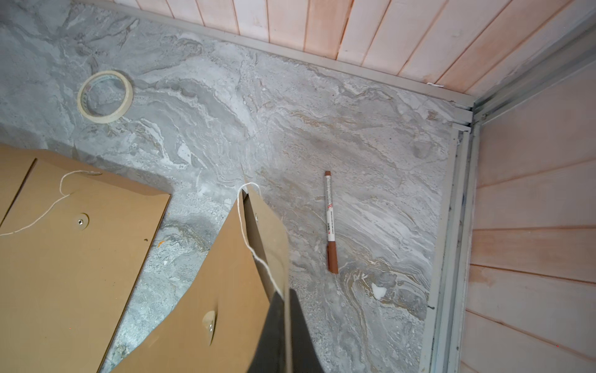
[request] Can you tell how far the spot at (x=113, y=290) is from the camera?
[reply] 0.299 meters
[request] Estimate the real-world distance between the spot at (x=213, y=81) and the spot at (x=414, y=302).
[reply] 0.464 meters
[request] What distance is the spot at (x=213, y=81) from the camera at?
[reply] 0.379 meters
